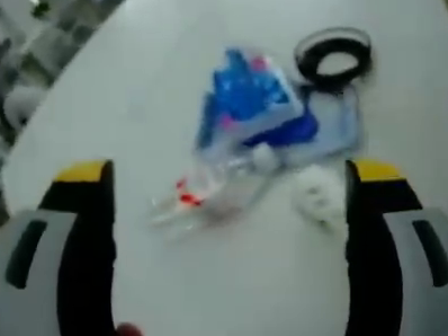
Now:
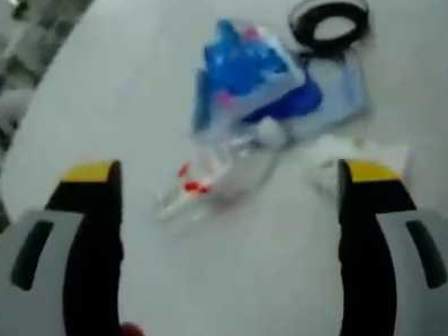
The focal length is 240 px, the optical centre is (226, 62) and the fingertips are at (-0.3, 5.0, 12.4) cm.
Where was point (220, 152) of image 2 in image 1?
[216, 171]
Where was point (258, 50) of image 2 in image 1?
[263, 79]
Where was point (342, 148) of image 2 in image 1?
[329, 178]
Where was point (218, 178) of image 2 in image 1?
[212, 193]
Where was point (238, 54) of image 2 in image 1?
[244, 82]
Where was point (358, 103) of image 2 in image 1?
[351, 137]
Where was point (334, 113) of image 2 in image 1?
[327, 145]
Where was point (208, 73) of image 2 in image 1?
[215, 96]
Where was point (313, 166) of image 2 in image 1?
[301, 191]
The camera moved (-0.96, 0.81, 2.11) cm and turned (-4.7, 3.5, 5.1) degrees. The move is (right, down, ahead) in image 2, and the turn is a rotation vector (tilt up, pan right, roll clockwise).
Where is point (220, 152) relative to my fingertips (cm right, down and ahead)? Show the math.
Match in image 1: (216, 171)
Lens distortion: too large to triangulate
Depth: about 23.3 cm
Right of the camera: about -0.7 cm
Down from the camera: about 9.2 cm
From the fingertips = (right, down, depth) - fingertips = (-0.7, 9.2, 23.3) - (-0.3, 5.0, 12.4) = (-0.4, 4.2, 10.9) cm
Is that point where the fingertips would close? no
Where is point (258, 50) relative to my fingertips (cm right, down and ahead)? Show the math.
Match in image 1: (263, 79)
Lens distortion: small
With the camera's turn undone = (263, 79) rotated by (4.7, -3.5, -5.1) degrees = (249, 57)
Shift in x = 249 - 258 = -9 px, too small to triangulate
Depth: about 31.6 cm
Right of the camera = (x - centre x) * depth / focal length = (258 - 226) * 31.6 / 240 = 4.2 cm
Down from the camera = (y - centre y) * depth / focal length = (50 - 62) * 31.6 / 240 = -1.6 cm
From the fingertips = (right, down, depth) - fingertips = (4.2, -1.6, 31.6) - (-0.3, 5.0, 12.4) = (4.5, -6.6, 19.2) cm
Is that point where the fingertips would close? no
